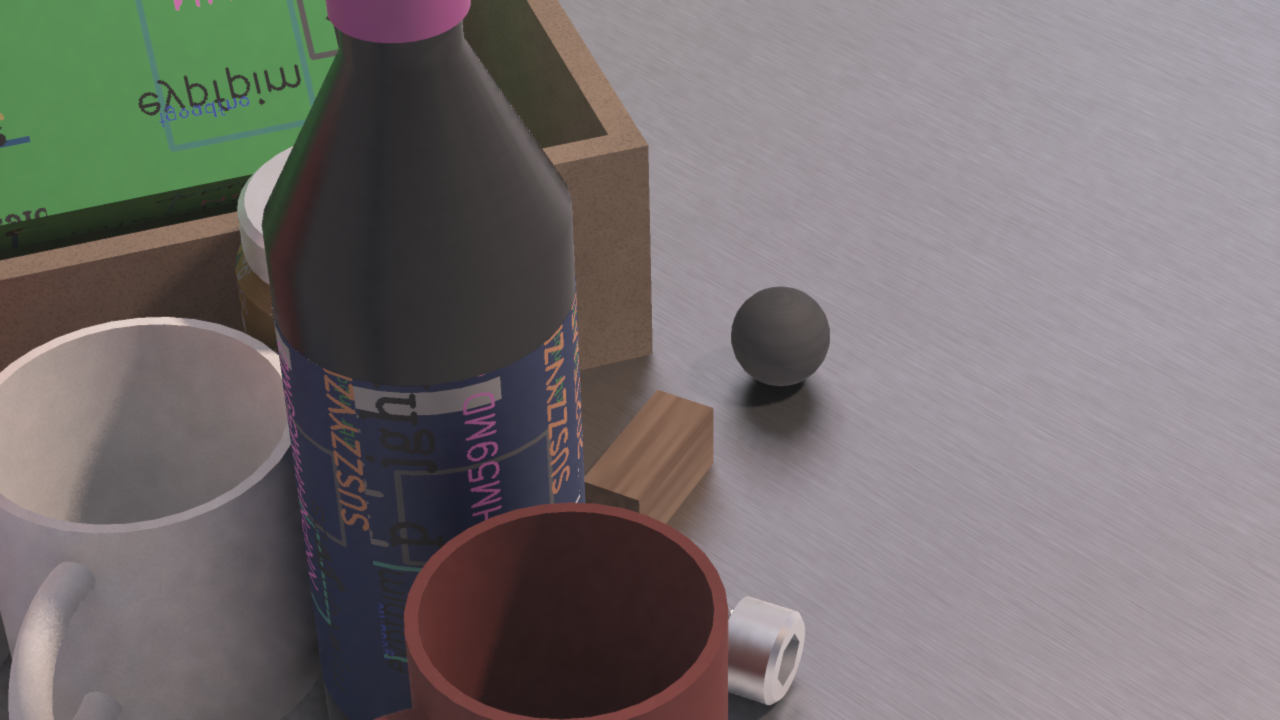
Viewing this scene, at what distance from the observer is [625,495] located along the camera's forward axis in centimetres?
69.5

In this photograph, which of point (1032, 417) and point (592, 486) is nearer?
point (592, 486)

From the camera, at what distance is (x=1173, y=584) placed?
27.29 inches

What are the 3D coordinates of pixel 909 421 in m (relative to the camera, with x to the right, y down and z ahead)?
(0.078, 0.018, 0.748)

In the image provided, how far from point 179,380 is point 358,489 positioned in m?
0.111

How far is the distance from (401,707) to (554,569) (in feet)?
0.201

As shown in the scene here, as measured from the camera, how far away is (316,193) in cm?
54.9

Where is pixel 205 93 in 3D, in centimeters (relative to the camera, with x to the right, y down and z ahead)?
(-12.8, -7.8, 76.1)

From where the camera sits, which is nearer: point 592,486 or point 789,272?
point 592,486

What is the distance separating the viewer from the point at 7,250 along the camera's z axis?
0.818 m

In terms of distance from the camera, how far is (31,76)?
0.750 metres

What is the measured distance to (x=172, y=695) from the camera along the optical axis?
2.088 ft

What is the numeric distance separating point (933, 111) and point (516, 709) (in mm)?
334

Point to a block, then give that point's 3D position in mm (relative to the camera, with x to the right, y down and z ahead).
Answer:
(655,458), at (4, 27, 706)

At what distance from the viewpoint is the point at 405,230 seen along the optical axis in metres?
0.543

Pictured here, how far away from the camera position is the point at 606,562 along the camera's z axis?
1.936ft

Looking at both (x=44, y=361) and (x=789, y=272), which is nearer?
(x=44, y=361)

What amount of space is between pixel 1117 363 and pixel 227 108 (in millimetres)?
274
